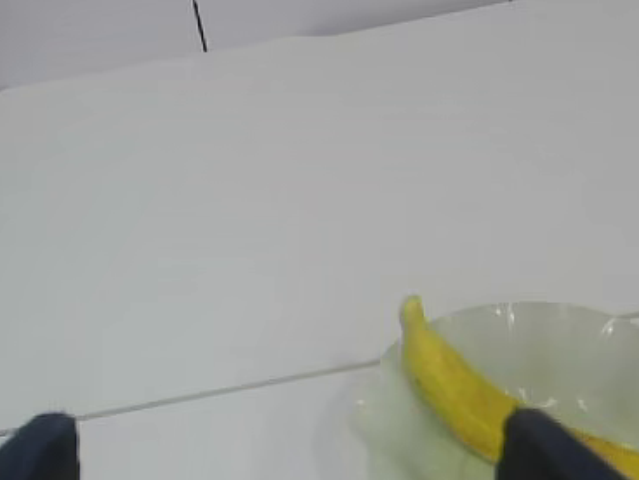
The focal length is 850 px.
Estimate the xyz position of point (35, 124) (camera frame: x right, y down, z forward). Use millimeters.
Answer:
(-345, -140, 1023)

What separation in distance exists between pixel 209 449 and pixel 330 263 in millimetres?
214

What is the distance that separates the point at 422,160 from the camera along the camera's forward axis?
85.3cm

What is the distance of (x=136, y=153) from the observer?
0.94 meters

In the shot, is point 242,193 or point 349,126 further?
point 349,126

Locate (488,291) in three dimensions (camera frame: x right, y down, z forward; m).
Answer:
(0.135, 0.041, 0.692)

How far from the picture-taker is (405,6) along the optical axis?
1.12 metres

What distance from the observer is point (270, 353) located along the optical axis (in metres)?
0.66

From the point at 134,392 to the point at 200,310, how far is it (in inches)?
3.85

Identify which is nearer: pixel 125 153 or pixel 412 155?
pixel 412 155

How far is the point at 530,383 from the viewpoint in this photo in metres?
0.59

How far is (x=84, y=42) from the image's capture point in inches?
42.88

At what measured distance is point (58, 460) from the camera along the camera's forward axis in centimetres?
10.5

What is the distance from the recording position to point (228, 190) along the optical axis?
2.805ft

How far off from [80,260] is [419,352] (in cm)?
37.9

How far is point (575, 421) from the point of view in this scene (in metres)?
0.57

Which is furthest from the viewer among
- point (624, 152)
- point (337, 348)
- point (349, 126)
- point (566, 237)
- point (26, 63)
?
point (26, 63)

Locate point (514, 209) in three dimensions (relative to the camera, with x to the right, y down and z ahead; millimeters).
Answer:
(173, -27, 772)

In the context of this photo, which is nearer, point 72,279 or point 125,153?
point 72,279

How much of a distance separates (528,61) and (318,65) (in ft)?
0.81

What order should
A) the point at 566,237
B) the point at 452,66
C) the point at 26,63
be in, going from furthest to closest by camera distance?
the point at 26,63
the point at 452,66
the point at 566,237

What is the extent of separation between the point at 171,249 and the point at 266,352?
0.574ft

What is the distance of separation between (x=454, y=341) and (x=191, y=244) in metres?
0.30
